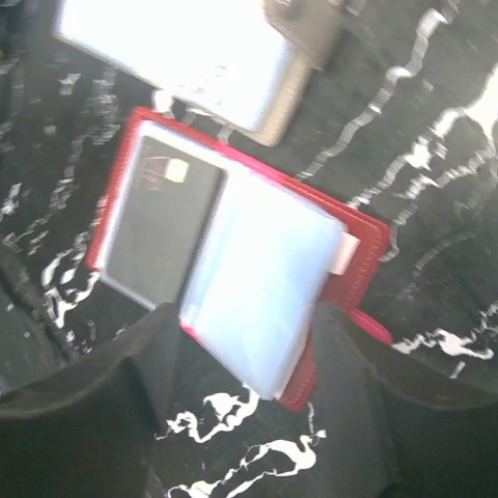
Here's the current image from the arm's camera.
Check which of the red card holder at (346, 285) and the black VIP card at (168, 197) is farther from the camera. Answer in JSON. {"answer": "black VIP card"}
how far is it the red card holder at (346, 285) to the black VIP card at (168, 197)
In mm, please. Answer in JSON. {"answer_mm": 103}
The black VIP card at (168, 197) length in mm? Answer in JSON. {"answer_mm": 87}
